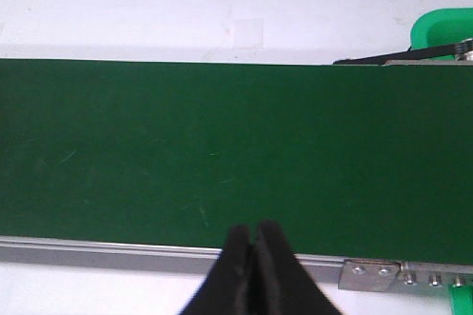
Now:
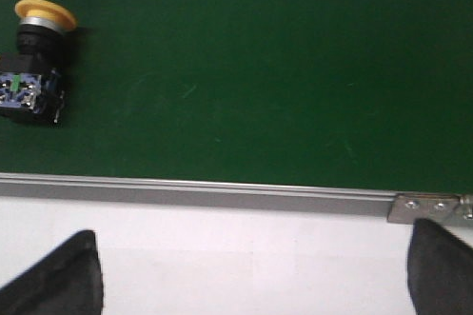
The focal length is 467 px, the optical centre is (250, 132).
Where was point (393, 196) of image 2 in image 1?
[340, 262]
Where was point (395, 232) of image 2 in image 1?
[347, 299]
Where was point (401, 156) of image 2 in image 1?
[348, 224]
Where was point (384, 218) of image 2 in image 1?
[335, 284]
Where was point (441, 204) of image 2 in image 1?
[384, 270]
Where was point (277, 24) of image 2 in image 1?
[241, 102]
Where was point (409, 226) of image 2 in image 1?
[359, 293]
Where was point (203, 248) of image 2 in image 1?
[162, 314]
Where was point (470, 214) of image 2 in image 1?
[410, 280]
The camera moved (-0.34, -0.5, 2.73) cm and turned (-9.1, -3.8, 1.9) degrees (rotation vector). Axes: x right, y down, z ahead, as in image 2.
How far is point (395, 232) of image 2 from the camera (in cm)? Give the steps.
Same point in image 1: (347, 299)
Lens distortion: small
With the camera's turn undone = (347, 299) rotated by (9.1, 3.8, -1.9) degrees = (379, 217)
Parallax in x = 379 − 395 = -16 px
Pixels from centre = 379 − 250 = 129 px
Depth = (focal length × move right − pixels from centre × move ahead) ÷ parallax = (467 × (-0.34) − 129 × 2.73) ÷ (-16) = (-158.78 − 352.17) ÷ (-16) = -510.95 ÷ (-16) = 31.9 cm
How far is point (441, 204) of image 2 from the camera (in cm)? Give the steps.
Same point in image 1: (384, 270)
Lens distortion: small
With the camera's turn undone = (384, 270) rotated by (9.1, 3.8, -1.9) degrees = (417, 189)
Parallax in x = 417 − 441 = -24 px
Pixels from centre = 417 − 250 = 167 px
Depth = (focal length × move right − pixels from centre × move ahead) ÷ parallax = (467 × (-0.34) − 167 × 2.73) ÷ (-24) = (-158.78 − 455.91) ÷ (-24) = -614.69 ÷ (-24) = 25.6 cm
